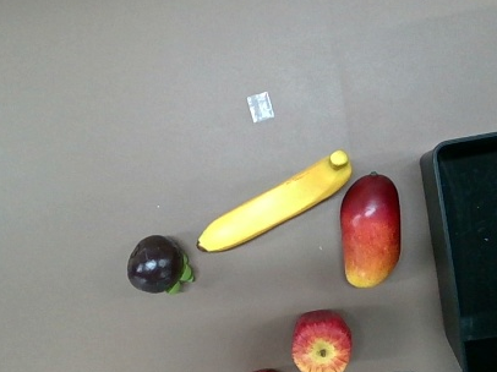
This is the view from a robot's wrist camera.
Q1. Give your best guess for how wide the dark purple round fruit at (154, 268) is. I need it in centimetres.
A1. About 5.6 cm.

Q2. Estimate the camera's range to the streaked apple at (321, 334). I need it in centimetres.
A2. That's 48.7 cm.

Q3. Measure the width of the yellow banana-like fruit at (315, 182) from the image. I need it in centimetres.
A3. It measures about 3.6 cm.

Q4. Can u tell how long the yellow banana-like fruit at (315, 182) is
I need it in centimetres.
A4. Around 18.5 cm long.

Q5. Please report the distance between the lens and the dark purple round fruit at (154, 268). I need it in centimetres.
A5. It's about 49.9 cm away.

